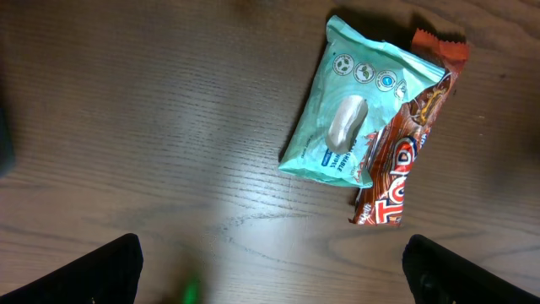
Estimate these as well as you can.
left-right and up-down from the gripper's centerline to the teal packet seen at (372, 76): right by 0.07m, then up by 0.04m
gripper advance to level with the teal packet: 0.11m
